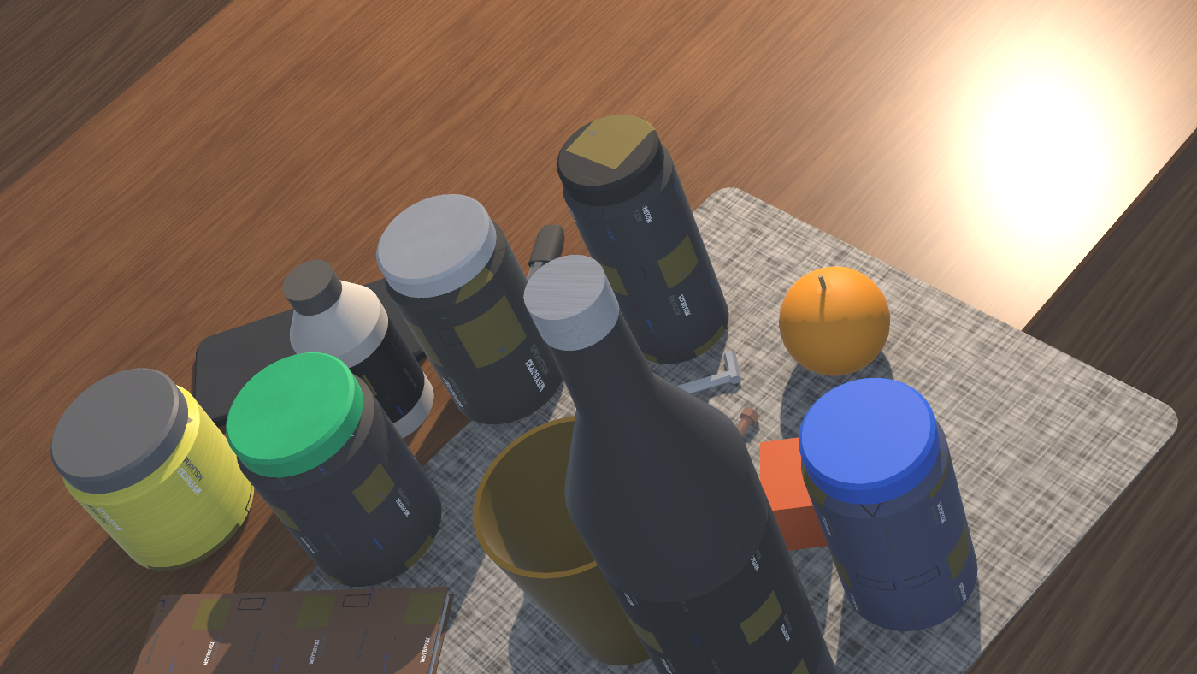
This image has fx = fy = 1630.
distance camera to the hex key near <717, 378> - 91 centimeters
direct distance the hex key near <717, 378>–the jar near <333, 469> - 22 centimeters
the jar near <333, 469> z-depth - 82 centimeters
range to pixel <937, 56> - 104 centimeters
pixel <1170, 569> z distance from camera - 156 centimeters
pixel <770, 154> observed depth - 102 centimeters
